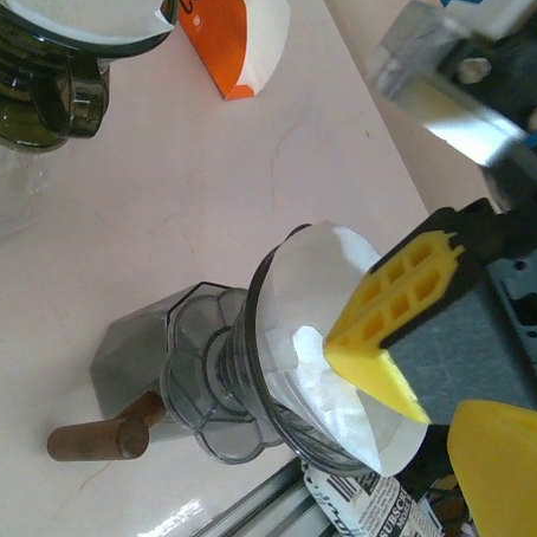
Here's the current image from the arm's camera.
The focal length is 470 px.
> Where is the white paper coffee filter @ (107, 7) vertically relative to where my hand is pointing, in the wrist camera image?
You need 3.1in up.
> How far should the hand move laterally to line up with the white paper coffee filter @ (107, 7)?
Around 1.5in to the left.
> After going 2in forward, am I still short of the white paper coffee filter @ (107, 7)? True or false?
True
